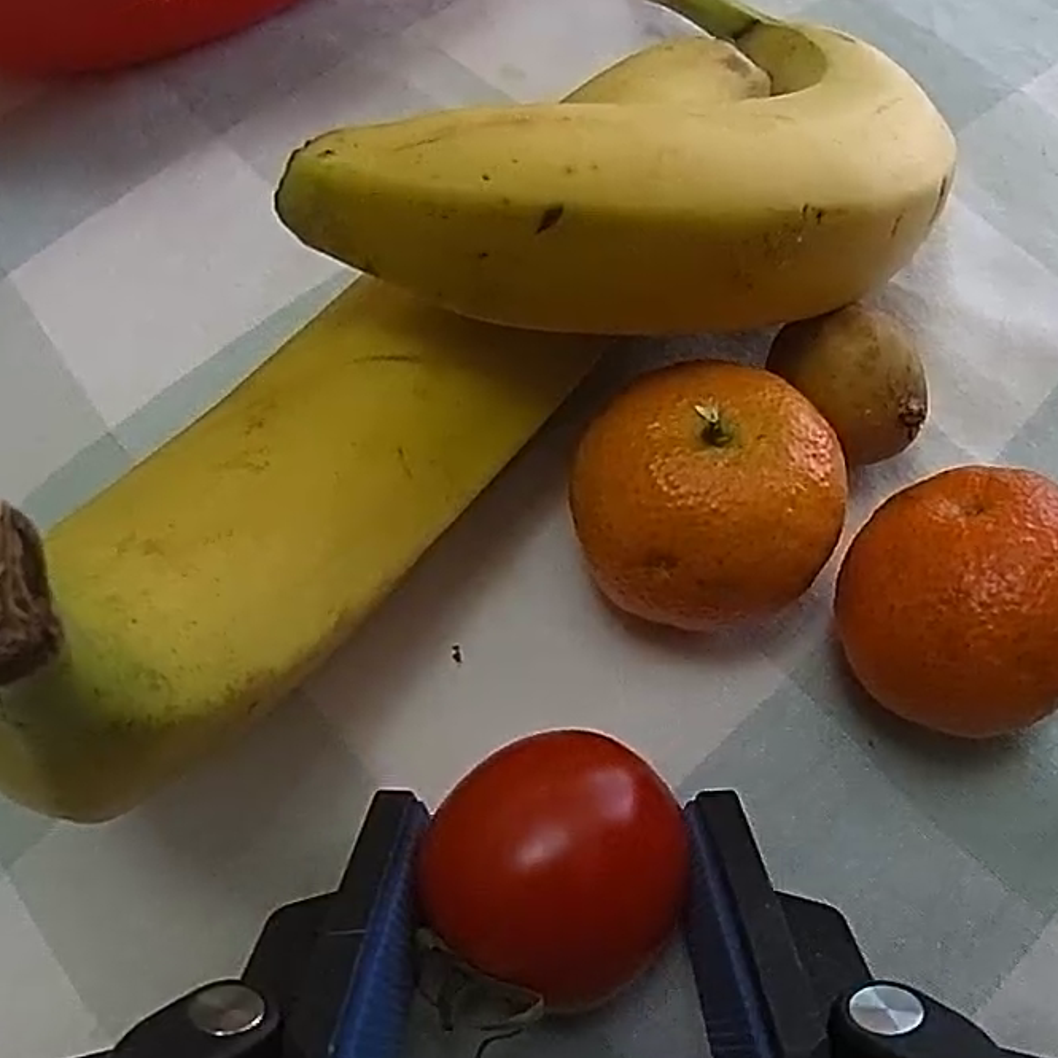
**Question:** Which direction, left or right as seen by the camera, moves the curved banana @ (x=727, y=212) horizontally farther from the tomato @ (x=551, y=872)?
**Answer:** right

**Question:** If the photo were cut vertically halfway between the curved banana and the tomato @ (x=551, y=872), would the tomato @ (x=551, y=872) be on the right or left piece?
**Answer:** left

